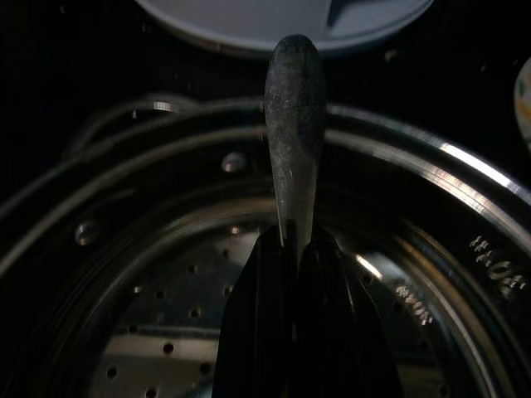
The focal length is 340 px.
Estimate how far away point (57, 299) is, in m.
0.134
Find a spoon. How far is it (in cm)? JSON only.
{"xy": [294, 125], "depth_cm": 10.3}
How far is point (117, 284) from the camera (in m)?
0.151
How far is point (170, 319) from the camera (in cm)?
15.1
